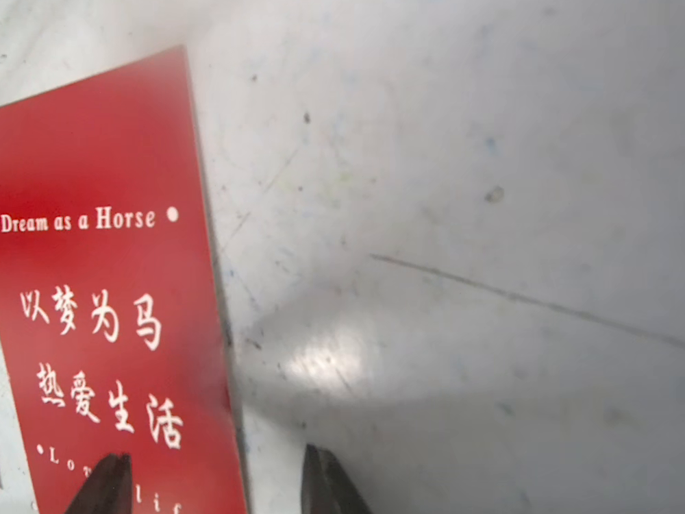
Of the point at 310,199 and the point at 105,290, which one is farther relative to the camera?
the point at 105,290

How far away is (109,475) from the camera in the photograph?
79mm

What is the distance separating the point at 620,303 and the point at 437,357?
25 millimetres

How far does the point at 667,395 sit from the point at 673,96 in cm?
3.6

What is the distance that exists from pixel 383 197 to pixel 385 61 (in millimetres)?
20

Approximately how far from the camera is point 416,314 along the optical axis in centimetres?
8.4

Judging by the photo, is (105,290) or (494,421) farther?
(105,290)

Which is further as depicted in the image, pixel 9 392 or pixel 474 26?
pixel 9 392

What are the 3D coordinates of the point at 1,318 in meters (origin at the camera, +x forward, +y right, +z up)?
(0.135, -0.116, -0.021)

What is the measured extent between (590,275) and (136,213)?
86mm

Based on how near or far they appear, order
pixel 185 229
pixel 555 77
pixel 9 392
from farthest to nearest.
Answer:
1. pixel 9 392
2. pixel 185 229
3. pixel 555 77

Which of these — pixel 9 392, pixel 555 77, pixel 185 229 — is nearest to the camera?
pixel 555 77

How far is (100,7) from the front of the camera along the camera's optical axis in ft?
0.300

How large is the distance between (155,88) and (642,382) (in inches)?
3.67

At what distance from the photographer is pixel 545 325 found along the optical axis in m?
0.078

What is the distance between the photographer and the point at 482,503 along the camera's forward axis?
0.089 meters

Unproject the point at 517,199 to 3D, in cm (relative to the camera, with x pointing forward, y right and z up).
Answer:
(7.5, 2.4, 0.8)

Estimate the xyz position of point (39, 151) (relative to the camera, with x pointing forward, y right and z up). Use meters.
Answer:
(0.110, -0.083, 0.027)

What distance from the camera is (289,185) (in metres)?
0.086

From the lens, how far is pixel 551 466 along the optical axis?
8.3 cm

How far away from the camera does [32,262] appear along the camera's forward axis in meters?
0.122

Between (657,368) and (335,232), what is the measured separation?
1.80 inches

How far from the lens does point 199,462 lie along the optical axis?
113mm
